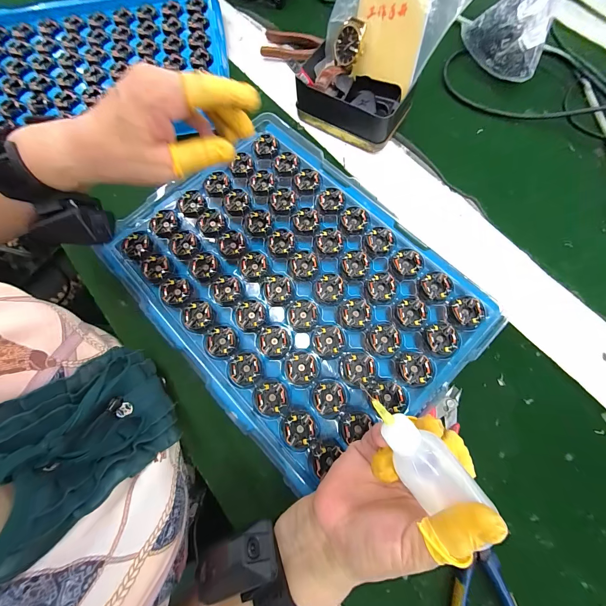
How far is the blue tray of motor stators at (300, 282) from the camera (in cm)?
29.2
